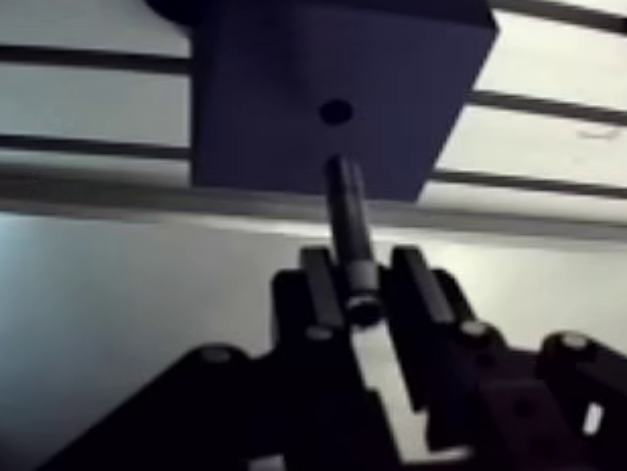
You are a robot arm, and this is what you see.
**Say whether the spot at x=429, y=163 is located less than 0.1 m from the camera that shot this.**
no

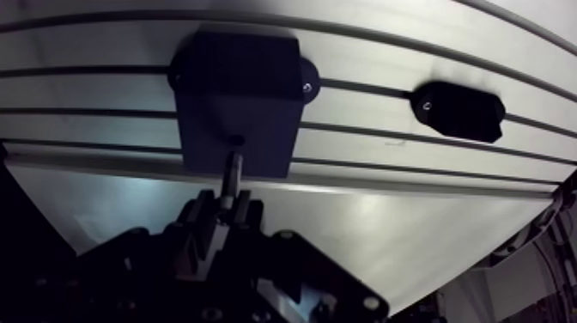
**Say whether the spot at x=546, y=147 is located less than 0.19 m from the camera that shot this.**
no

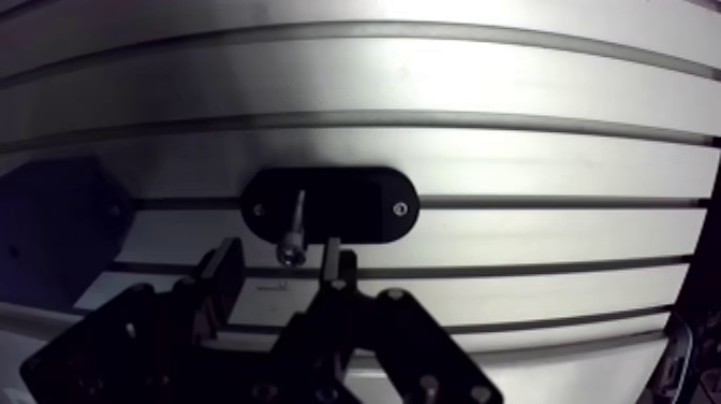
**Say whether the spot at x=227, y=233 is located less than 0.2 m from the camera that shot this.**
no

